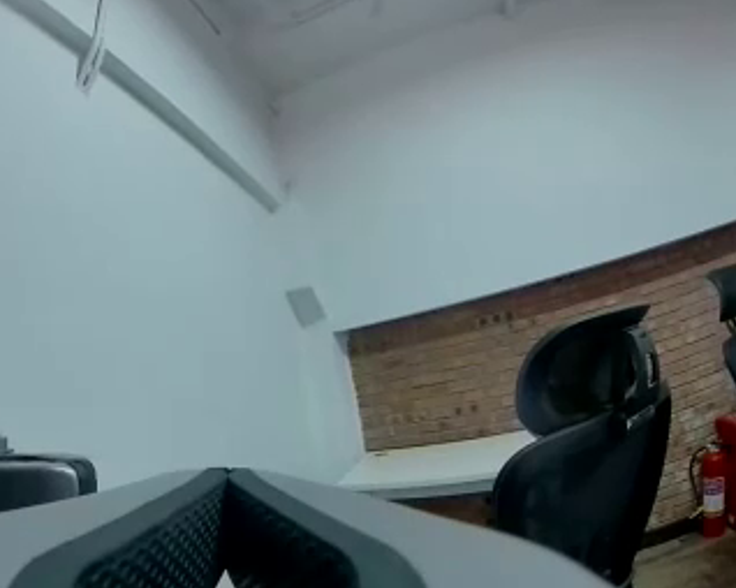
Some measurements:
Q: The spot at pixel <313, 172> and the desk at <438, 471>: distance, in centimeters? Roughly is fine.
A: Roughly 177 cm in a straight line.
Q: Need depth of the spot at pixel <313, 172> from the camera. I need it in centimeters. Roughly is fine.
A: 216 cm from the camera.
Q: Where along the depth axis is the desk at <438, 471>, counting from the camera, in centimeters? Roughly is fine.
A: I'd say 138 cm.
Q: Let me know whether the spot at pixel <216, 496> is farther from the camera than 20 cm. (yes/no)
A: No
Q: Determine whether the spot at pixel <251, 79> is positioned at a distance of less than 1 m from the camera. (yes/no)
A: No
